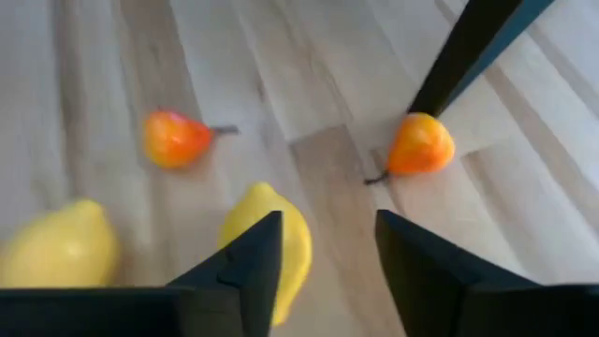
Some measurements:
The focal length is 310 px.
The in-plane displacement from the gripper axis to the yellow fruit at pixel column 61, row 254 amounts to 5 inches left and 1 inch down.
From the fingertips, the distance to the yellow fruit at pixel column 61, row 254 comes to 5 inches.
